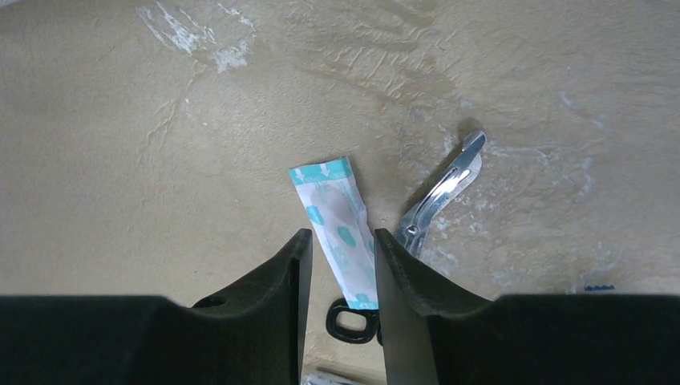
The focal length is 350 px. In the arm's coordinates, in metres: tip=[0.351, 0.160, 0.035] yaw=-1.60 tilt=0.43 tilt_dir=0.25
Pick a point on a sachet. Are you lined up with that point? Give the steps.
Sachet: pixel (330, 200)
Spot straight below the gripper: (347, 215)
Offset right in the picture ≈ -0.008 m
Offset up in the picture ≈ 0.006 m
Picture right, in the arm's axes = (cos(yaw), sin(yaw)) = (cos(-1.60), sin(-1.60)) = (-0.029, -1.000)
Picture up, in the arm's axes = (-sin(yaw), cos(yaw)) = (1.000, -0.029)
Move = offset right * picture right + offset up * picture up = -0.008 * (-0.029, -1.000) + 0.006 * (1.000, -0.029) = (0.006, 0.008) m
New position = tip + move = (0.351, 0.160) + (0.006, 0.008) = (0.357, 0.168) m
Length of the move = sqrt(0.006^2 + 0.008^2) = 0.010 m
Lined up (within 0.02 m)? 0.010 < 0.02, so yes
